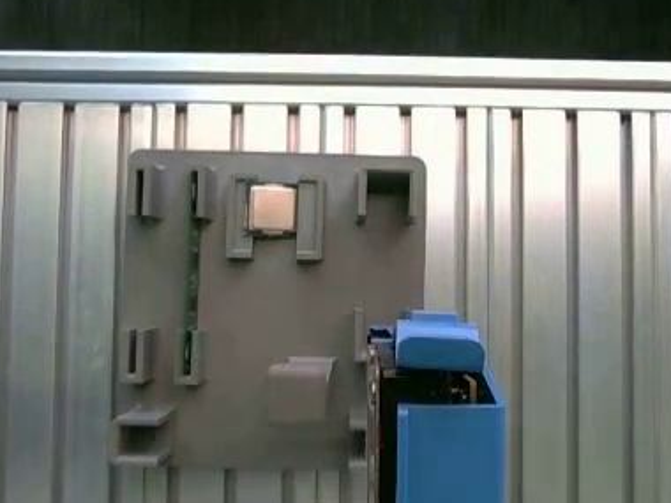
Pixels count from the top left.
Looking through the camera, the grey plastic fixture plate at (242, 426) is about 47.9 cm away.
The range from the camera to the point at (244, 103) is 50.0 cm.
Measured from the camera, the point at (636, 34) is 131.1 cm away.
The depth of the point at (301, 466) is 47.7 cm.
The 3D distance between the grey plastic fixture plate at (242, 426) and the point at (124, 37) comes to 109.0 cm.
